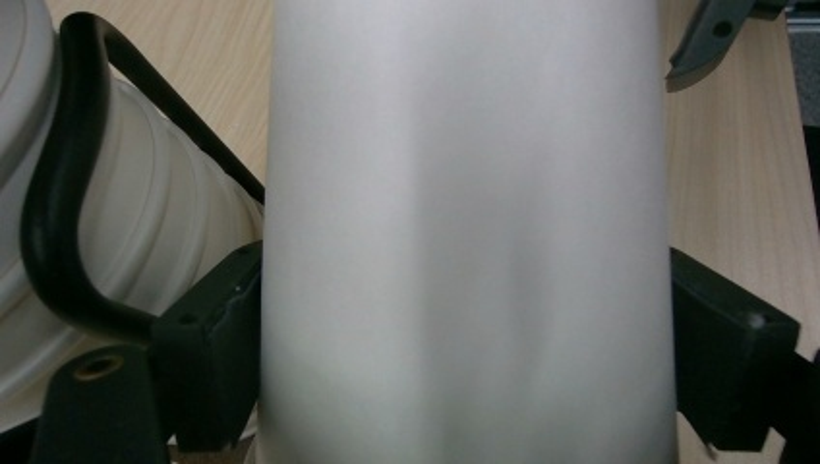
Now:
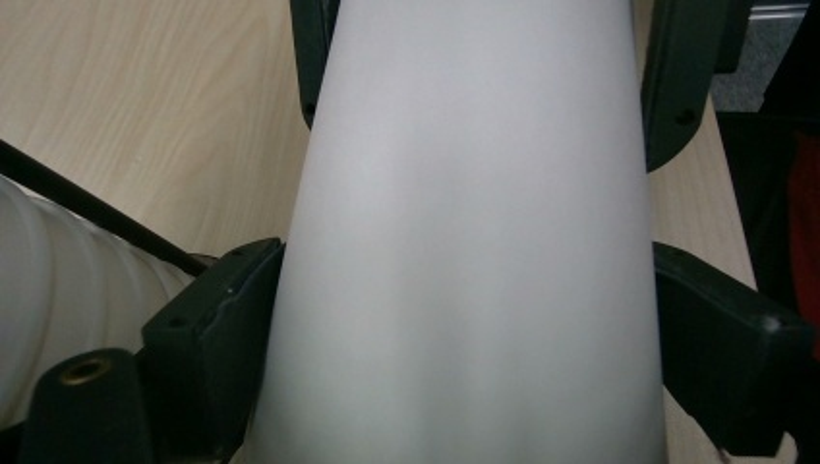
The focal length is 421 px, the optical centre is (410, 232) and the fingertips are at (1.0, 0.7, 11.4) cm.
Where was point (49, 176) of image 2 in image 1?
[172, 96]
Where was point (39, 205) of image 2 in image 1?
[168, 127]
